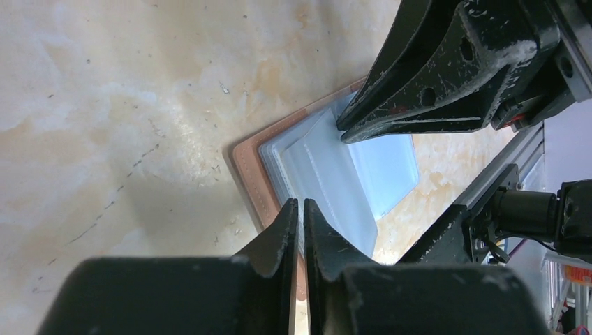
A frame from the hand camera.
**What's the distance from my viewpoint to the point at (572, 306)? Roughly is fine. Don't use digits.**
one thousand fifty-six millimetres

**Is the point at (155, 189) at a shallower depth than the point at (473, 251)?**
yes

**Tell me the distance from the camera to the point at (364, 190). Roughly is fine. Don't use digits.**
two hundred fifteen millimetres

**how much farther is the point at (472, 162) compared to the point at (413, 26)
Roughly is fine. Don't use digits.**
two hundred fifty-two millimetres

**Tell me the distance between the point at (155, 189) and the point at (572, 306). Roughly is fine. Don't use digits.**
one thousand four hundred sixty millimetres

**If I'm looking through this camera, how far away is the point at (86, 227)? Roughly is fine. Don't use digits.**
one hundred fifteen millimetres

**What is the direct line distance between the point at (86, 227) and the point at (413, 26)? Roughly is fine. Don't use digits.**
one hundred fifty-one millimetres

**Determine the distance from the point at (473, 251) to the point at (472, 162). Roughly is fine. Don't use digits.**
one hundred nine millimetres

